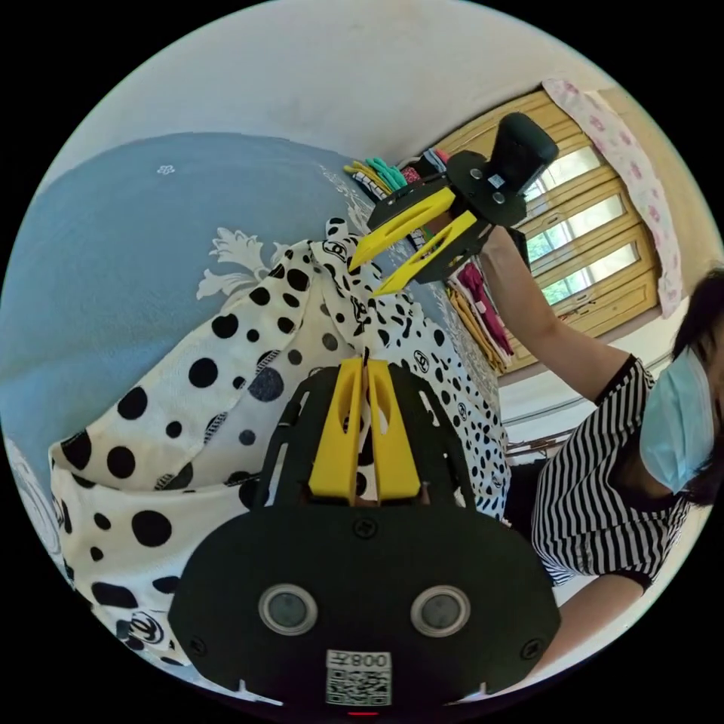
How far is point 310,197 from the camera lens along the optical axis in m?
0.33

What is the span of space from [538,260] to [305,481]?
209.2 cm

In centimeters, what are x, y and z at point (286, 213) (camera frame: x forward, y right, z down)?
(26.3, -12.3, -23.9)

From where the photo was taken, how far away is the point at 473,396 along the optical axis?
0.51m

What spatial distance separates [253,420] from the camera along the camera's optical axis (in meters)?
0.15

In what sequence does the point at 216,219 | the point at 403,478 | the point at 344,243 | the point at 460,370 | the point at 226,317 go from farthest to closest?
the point at 460,370
the point at 344,243
the point at 216,219
the point at 226,317
the point at 403,478

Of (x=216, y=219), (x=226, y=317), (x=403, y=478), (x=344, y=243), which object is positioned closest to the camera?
(x=403, y=478)

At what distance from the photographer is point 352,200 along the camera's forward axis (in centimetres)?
46.1

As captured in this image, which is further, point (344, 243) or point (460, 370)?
point (460, 370)

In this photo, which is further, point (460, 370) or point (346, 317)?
point (460, 370)

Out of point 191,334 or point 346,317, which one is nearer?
point 191,334

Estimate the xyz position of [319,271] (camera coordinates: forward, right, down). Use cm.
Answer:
(25.6, -6.1, -12.7)

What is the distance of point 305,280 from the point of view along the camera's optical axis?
23.3cm

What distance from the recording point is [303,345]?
210mm

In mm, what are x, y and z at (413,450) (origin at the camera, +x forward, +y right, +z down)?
(73, 18, 30)

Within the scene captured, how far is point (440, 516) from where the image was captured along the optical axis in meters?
0.05

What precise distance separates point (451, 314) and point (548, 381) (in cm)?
217.8

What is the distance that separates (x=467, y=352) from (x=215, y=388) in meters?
0.65

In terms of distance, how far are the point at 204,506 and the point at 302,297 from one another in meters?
0.22

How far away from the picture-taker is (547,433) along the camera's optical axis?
194.7 cm

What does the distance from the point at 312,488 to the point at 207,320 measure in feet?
0.51

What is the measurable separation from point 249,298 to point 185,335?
0.215ft

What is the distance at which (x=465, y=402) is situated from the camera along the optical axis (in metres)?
0.46
